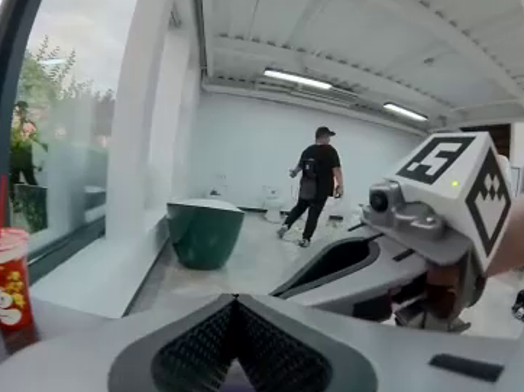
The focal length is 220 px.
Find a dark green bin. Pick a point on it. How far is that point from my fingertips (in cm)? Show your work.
Where the fingertips would meet: at (249, 292), depth ≈ 11.0 cm
Dark green bin: at (206, 233), depth ≈ 186.9 cm
Forward = object depth - fingertip depth = 186.9 - 11.0 = 175.9 cm
Right of the fingertips ≈ -25.4 cm
Down from the fingertips ≈ 31.0 cm
Straight-line distance = sqrt(forward^2 + right^2 + down^2) = sqrt(175.9^2 + (-25.4)^2 + 31.0^2) = 180.4 cm
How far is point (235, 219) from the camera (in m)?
1.862
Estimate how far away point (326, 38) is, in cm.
251.5
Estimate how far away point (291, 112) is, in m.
4.339
